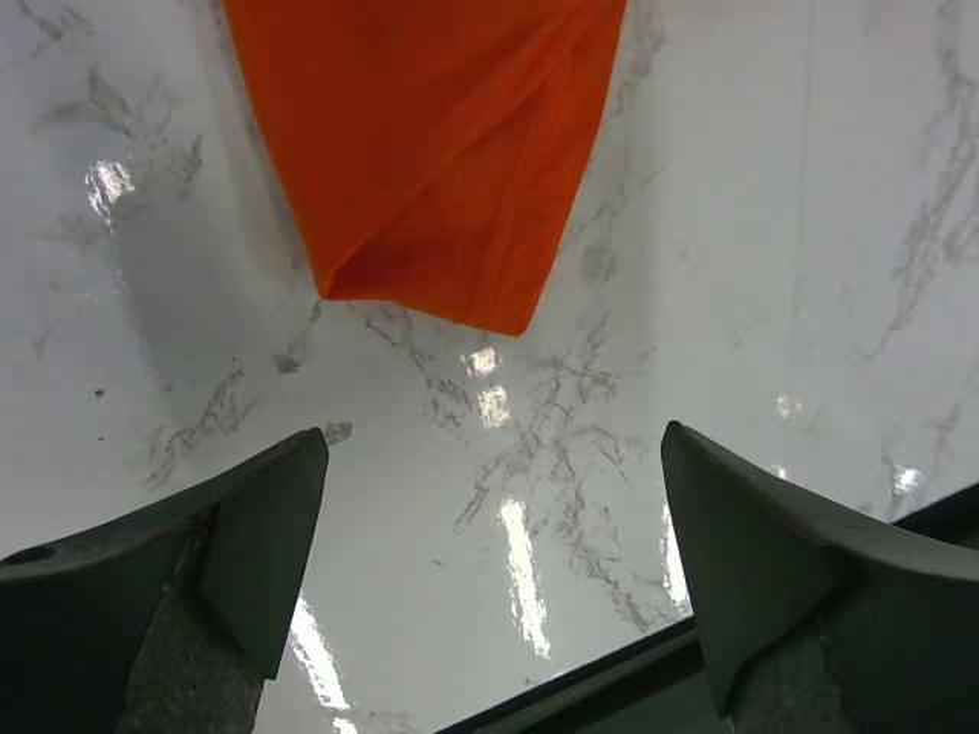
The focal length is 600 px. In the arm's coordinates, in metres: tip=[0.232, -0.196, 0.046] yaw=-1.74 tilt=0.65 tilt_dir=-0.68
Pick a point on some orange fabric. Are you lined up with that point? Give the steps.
Orange fabric: pixel (430, 126)
Going straight down, the gripper lands at: (450, 397)
Gap right in the picture ≈ -0.006 m
Gap up in the picture ≈ 0.075 m
Picture right, in the arm's axes = (cos(yaw), sin(yaw)) = (cos(-1.74), sin(-1.74)) = (-0.168, -0.986)
Picture up, in the arm's axes = (-sin(yaw), cos(yaw)) = (0.986, -0.168)
Move = gap right · picture right + gap up · picture up = -0.006 · (-0.168, -0.986) + 0.075 · (0.986, -0.168) = (0.075, -0.007) m
Target = tip + move = (0.232, -0.196) + (0.075, -0.007) = (0.307, -0.203) m
Length of the move = √(0.075² + (-0.007)²) = 0.075 m
Lined up (within 0.02 m)? 0.075 ≥ 0.02, so no
